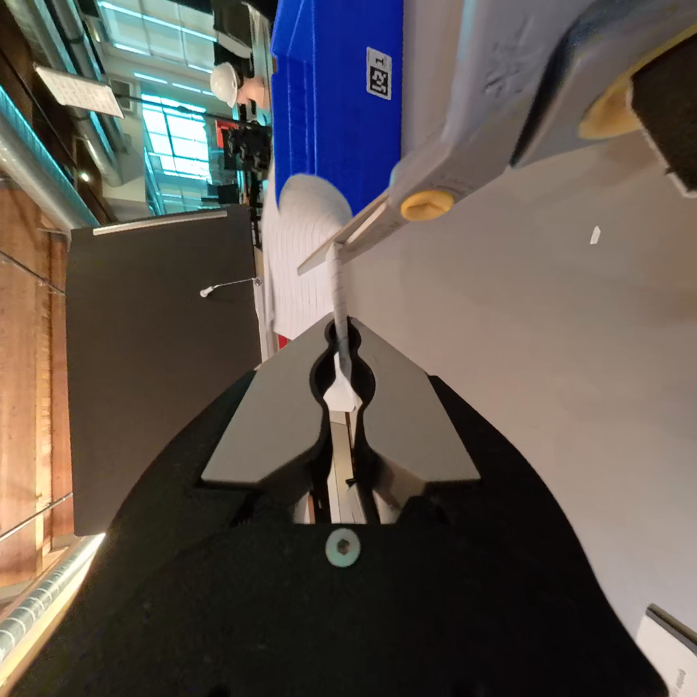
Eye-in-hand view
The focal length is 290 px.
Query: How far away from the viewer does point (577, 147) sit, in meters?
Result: The camera is 0.076 meters from point (577, 147).
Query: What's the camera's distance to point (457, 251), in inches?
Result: Depth: 10.2 inches.
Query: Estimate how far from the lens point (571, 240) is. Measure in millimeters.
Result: Depth: 175 millimeters.
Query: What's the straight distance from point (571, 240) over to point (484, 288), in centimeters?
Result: About 6.6 centimeters apart.
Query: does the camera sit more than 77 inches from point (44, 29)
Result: Yes.
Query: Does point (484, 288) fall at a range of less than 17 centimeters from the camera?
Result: No.
